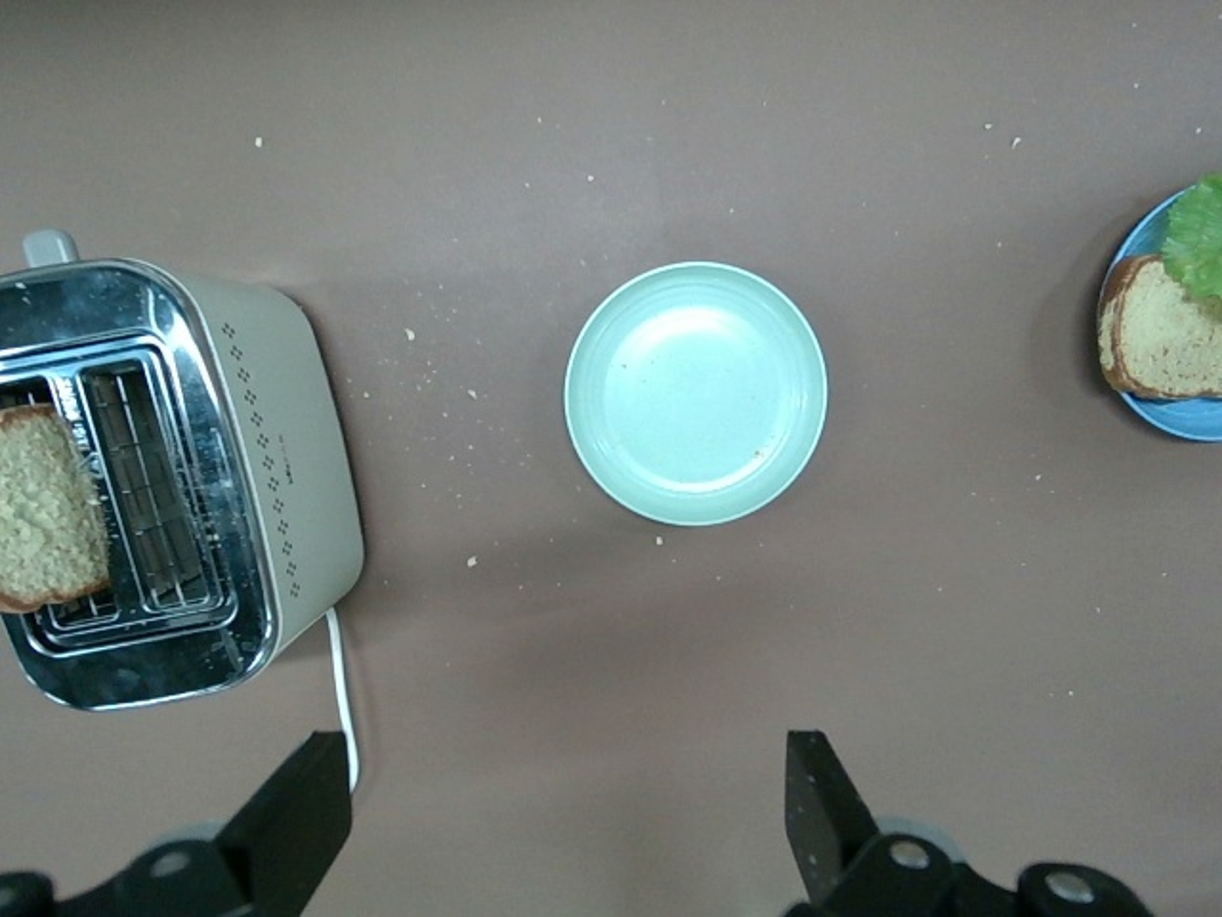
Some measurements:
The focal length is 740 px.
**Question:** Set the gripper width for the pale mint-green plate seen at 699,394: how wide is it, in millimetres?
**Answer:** 200 millimetres

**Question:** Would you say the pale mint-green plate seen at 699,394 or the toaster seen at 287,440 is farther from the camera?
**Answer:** My answer is the pale mint-green plate.

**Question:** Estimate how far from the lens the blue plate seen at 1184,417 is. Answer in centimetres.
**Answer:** Roughly 57.2 centimetres.

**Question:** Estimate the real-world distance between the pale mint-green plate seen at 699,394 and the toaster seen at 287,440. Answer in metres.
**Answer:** I'd say 0.296 metres.

